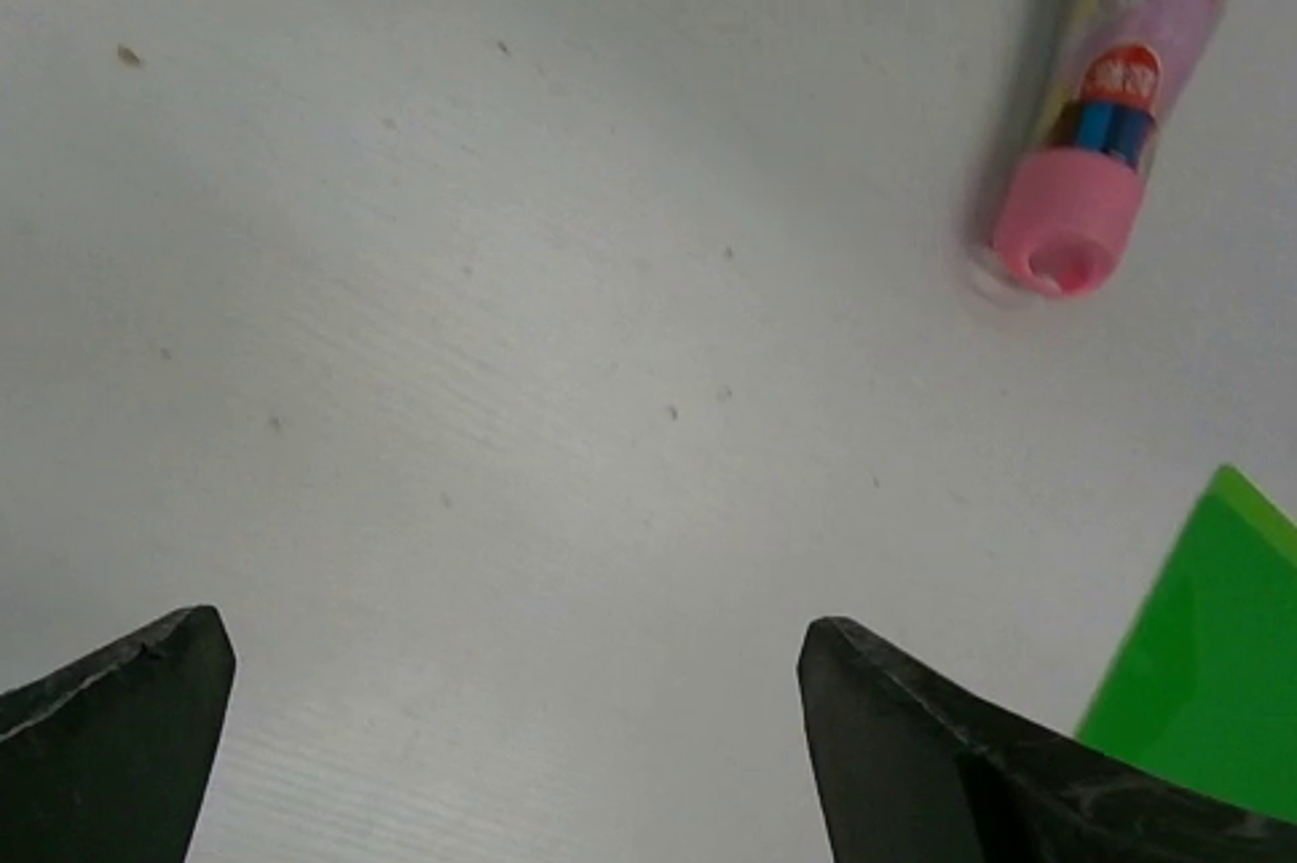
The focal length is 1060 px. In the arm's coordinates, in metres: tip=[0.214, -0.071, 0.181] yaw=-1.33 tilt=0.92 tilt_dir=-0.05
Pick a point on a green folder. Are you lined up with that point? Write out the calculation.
Green folder: pixel (1260, 684)
Going straight down, the gripper lands at: (325, 566)
Offset right in the image ≈ 0.376 m
Offset up in the image ≈ -0.054 m
Image right, in the arm's axes = (cos(yaw), sin(yaw)) = (cos(-1.33), sin(-1.33)) = (0.238, -0.971)
Image up, in the arm's axes = (-sin(yaw), cos(yaw)) = (0.971, 0.238)
Move = offset right · image right + offset up · image up = 0.376 · (0.238, -0.971) + (-0.054) · (0.971, 0.238) = (0.037, -0.378) m
Goal = tip + move = (0.214, -0.071) + (0.037, -0.378) = (0.251, -0.449) m
Length of the move = √(0.037² + (-0.378)²) = 0.380 m
Lined up (within 0.02 m)? 0.380 ≥ 0.02, so no
